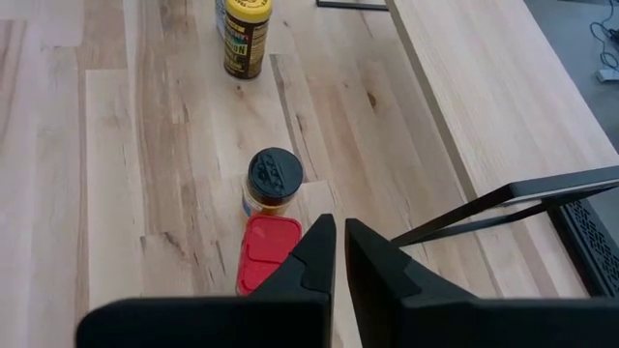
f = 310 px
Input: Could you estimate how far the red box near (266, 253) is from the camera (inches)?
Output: Roughly 10.1 in from the viewpoint.
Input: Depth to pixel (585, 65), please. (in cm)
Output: Roughly 209.5 cm.
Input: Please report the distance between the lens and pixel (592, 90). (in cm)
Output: Estimated at 200.4 cm.
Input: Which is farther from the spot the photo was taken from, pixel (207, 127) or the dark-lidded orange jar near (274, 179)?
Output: Pixel (207, 127) is the farther one.
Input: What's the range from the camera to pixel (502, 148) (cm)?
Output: 27.9 cm.
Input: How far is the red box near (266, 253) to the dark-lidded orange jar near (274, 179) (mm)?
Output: Somewhere around 61 mm.
